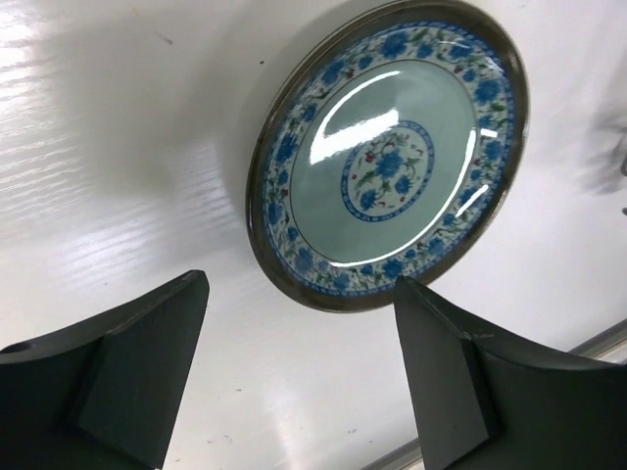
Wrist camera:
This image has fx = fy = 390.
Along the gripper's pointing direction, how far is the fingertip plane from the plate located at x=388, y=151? Roughly 6.7 cm.
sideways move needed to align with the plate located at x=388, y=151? 4.1 cm right.
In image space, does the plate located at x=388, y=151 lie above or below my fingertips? Above.
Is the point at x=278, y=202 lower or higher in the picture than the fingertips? Higher.
